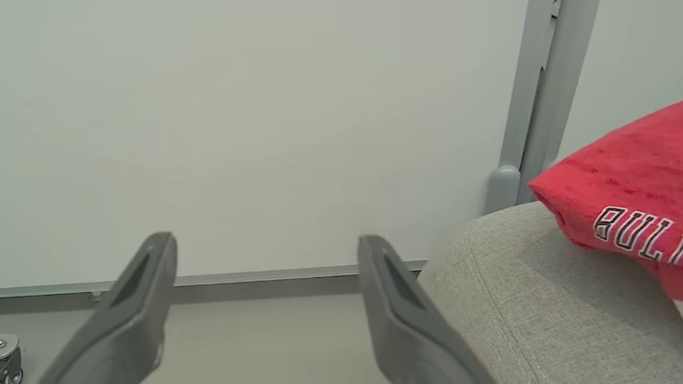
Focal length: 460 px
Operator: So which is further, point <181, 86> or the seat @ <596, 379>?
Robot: Point <181, 86> is deeper.
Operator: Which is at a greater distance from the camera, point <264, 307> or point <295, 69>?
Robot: Point <264, 307> is the farther one.
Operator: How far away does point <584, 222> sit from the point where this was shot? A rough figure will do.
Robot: It's 28 centimeters away.
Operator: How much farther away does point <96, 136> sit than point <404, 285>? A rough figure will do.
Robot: by 48 centimeters
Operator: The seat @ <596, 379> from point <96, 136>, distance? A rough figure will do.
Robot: Best guess: 58 centimeters.
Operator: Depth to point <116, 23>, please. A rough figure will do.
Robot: Approximately 51 centimeters.
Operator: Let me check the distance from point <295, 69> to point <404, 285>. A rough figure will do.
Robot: It's about 51 centimeters.
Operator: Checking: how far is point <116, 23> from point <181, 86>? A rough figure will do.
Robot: Just about 11 centimeters.
